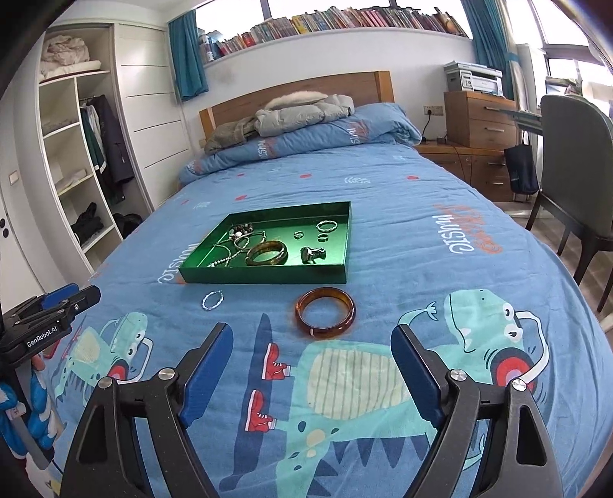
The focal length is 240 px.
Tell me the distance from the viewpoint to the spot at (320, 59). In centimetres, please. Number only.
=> 131.2
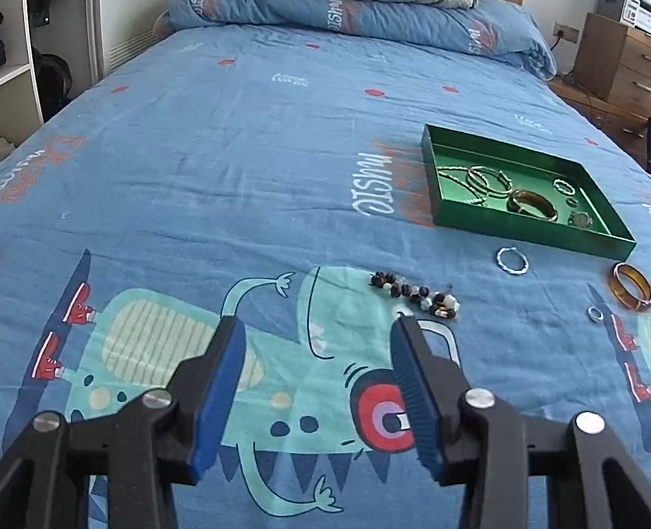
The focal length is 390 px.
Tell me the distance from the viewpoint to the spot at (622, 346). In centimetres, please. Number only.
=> 31.9
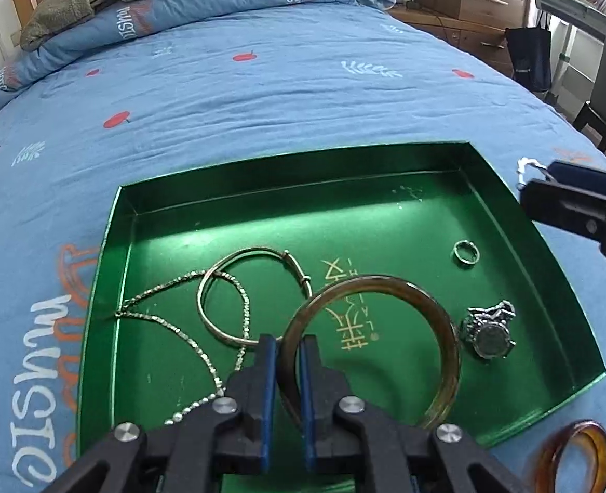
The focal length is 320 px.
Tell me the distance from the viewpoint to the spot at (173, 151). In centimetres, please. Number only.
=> 30.1
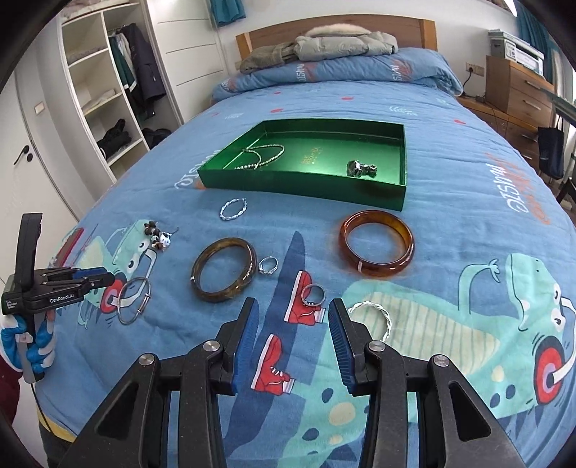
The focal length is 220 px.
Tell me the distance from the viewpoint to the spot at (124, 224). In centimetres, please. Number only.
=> 35.1
